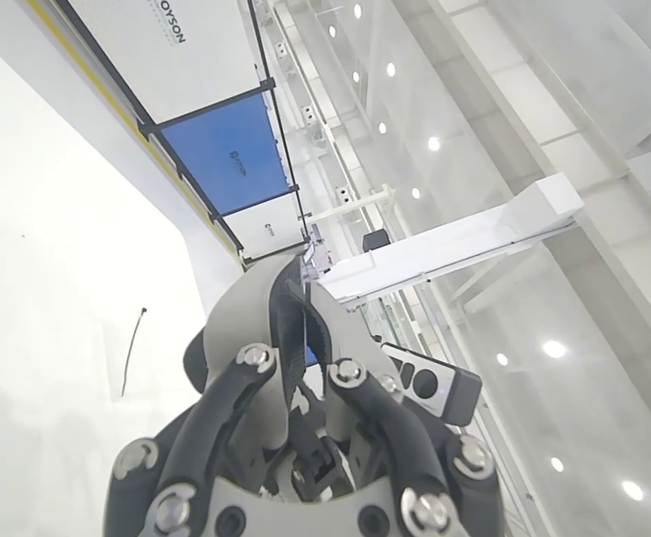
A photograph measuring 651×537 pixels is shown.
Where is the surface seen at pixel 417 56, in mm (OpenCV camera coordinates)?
(1001, -2392, 3843)

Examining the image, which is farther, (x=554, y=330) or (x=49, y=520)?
(x=554, y=330)

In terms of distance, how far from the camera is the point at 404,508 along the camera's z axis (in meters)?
0.059

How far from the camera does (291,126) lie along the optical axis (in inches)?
197.90

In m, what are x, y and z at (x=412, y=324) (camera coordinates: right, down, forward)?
(1.211, 0.806, 5.027)

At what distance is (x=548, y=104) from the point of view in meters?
2.827

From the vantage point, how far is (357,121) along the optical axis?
5.202 meters

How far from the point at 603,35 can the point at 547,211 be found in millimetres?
1234

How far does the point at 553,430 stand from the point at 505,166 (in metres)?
2.804

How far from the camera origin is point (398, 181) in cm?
491.2

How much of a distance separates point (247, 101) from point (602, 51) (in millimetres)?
2491

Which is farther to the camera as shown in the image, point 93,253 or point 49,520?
point 93,253

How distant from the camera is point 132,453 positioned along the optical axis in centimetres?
6.9

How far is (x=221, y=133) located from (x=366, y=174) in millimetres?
3399

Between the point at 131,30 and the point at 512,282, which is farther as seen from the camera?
the point at 512,282

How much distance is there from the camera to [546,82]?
2886mm

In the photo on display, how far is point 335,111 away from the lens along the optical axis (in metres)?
5.172
